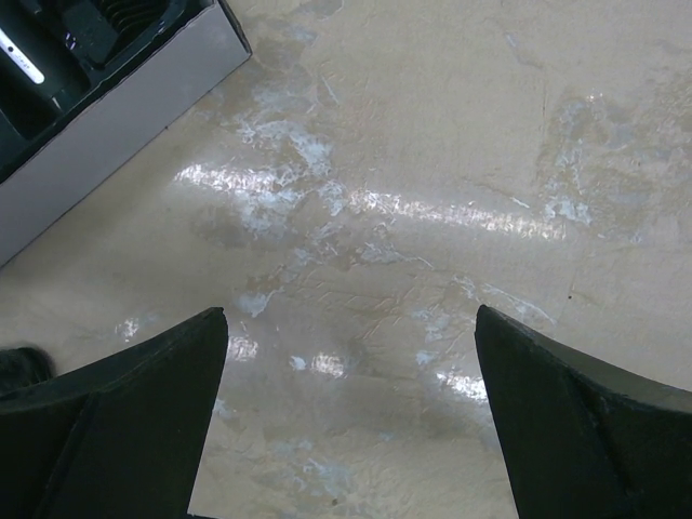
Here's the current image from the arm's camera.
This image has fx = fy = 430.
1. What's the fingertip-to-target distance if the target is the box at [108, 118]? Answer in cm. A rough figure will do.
approx 17 centimeters
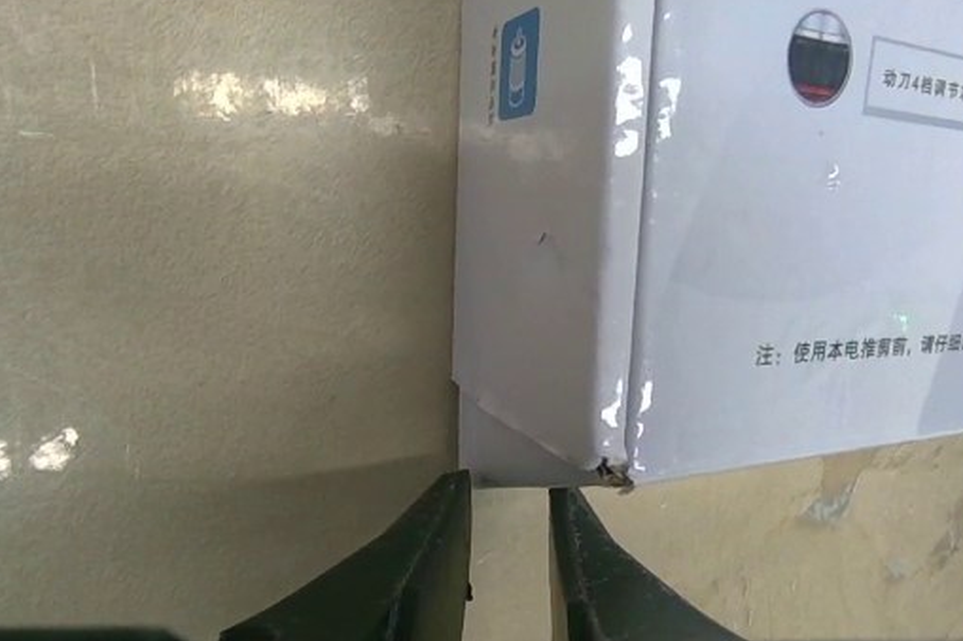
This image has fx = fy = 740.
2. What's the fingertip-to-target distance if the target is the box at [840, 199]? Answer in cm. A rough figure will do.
approx 8 centimeters
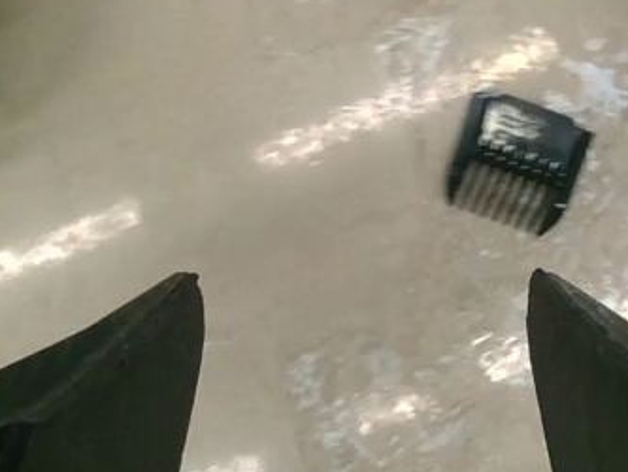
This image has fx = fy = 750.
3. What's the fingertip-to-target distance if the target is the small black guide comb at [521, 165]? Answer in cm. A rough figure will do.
approx 16 centimeters
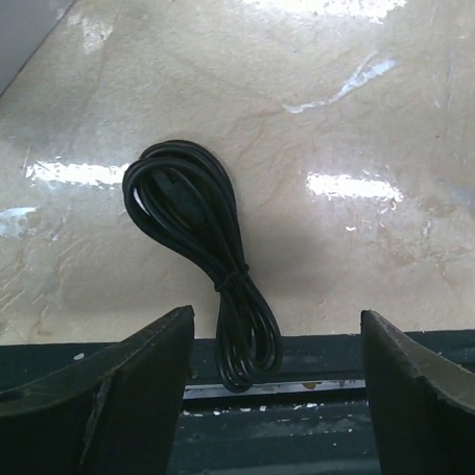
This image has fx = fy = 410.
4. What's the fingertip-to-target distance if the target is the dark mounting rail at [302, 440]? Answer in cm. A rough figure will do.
approx 11 centimeters
